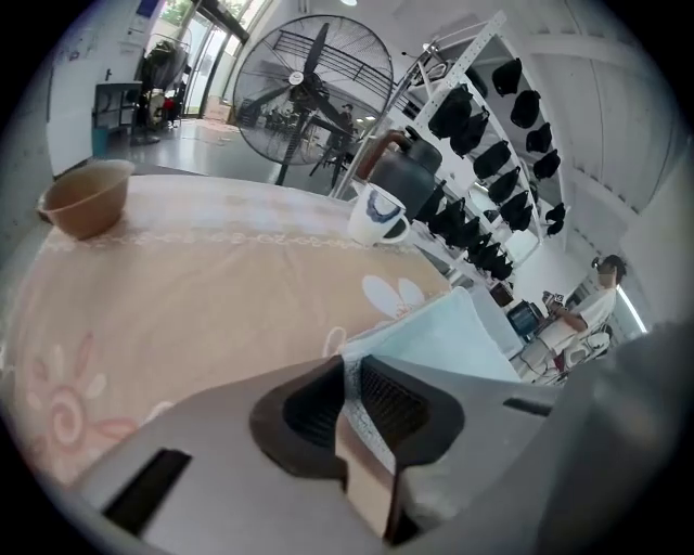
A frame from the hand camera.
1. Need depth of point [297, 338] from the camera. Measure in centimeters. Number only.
12.5
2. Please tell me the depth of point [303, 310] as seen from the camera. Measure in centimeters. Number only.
14.6
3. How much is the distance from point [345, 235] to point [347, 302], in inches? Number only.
5.7
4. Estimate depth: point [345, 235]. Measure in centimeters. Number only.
28.3
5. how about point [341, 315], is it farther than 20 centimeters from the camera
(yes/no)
No.
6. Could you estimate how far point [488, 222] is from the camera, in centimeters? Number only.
92.3
